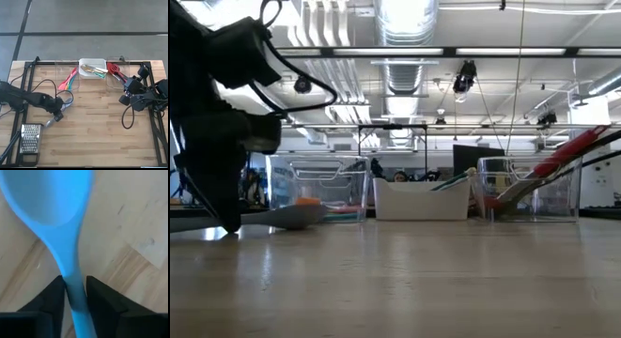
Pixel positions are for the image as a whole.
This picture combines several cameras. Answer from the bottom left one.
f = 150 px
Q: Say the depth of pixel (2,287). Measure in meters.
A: 0.080 meters
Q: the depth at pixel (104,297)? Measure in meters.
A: 0.075 meters
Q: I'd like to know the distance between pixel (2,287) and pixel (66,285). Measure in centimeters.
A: 3.8 centimeters
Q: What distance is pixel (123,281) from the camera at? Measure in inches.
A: 4.1 inches
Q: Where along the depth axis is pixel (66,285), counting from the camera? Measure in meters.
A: 0.092 meters
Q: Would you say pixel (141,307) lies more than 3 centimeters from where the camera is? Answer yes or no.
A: yes
